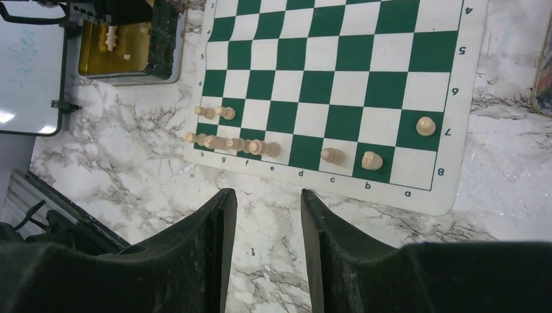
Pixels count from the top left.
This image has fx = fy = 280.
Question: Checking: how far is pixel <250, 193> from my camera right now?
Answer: ~351 millimeters

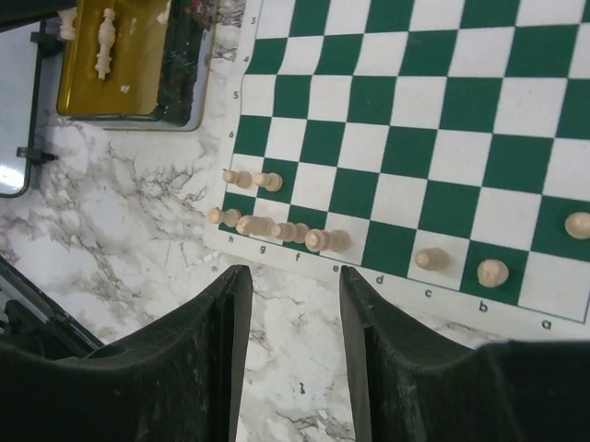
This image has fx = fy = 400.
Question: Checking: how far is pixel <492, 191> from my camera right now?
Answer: ~264 millimeters

